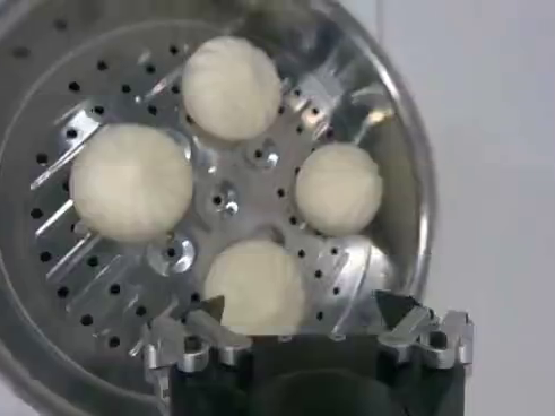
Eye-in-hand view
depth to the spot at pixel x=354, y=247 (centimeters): 31.7
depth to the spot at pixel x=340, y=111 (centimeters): 32.1
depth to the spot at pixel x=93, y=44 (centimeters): 26.3
